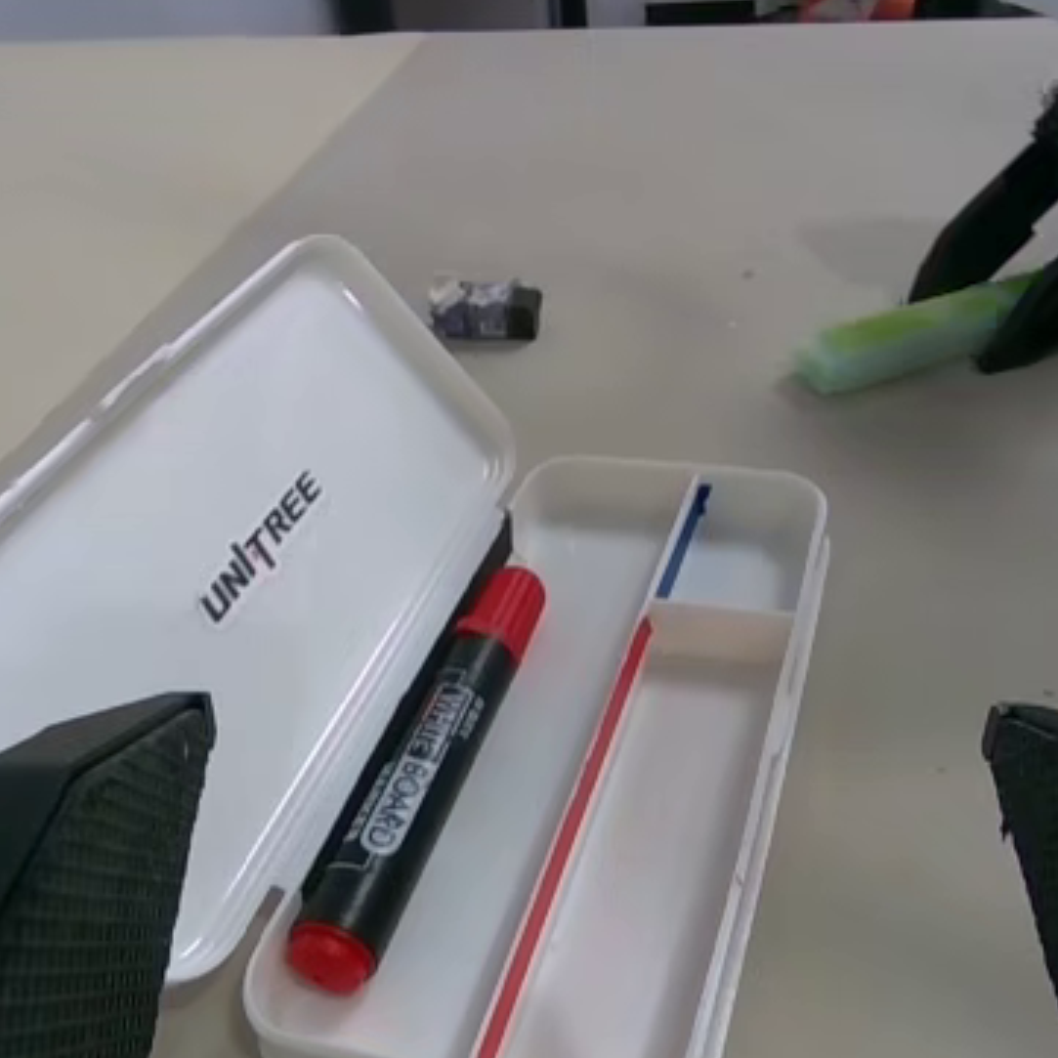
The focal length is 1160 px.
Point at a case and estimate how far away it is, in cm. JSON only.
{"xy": [265, 526], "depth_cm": 25.0}
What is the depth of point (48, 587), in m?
0.209
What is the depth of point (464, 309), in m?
0.414
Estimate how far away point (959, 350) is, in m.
0.366
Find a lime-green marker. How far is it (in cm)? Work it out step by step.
Pixel: (901, 341)
Edge pixels: (795, 372), (1009, 311)
Apparent size = sqrt((1009 - 795)^2 + (372 - 311)^2) = 223 px
Real size ≈ 7.2 cm
Depth = focal length * real size / apparent size = 1160 * 7.2 / 223 = 37.5 cm
